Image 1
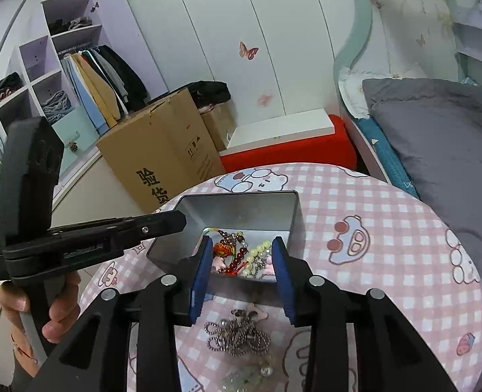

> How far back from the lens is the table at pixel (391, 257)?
0.164 metres
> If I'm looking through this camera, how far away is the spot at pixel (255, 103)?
1.268 metres
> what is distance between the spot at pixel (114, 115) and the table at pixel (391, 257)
1.275 metres
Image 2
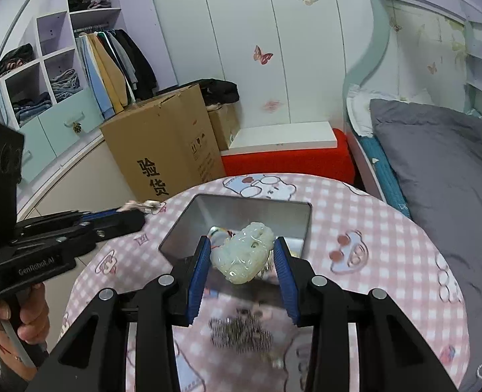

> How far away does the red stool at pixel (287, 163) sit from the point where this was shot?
1.116 metres
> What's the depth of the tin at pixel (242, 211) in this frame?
0.249 metres
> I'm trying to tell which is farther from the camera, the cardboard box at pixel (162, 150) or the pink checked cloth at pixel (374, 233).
the cardboard box
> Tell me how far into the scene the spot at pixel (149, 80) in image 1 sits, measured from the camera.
1.151 metres
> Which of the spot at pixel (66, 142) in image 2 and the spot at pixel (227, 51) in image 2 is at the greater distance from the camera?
the spot at pixel (227, 51) in image 2
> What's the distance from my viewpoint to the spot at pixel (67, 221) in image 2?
0.123 metres
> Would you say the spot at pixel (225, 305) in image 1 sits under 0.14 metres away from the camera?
no
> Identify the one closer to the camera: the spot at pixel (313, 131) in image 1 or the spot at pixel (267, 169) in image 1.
the spot at pixel (267, 169) in image 1
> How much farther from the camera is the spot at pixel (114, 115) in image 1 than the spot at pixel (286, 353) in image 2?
0.792 metres
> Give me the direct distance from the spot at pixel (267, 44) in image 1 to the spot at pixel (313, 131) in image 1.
0.608 metres
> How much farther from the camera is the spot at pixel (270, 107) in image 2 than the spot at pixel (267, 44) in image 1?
0.290 metres
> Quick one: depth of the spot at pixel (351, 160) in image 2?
1.091 metres
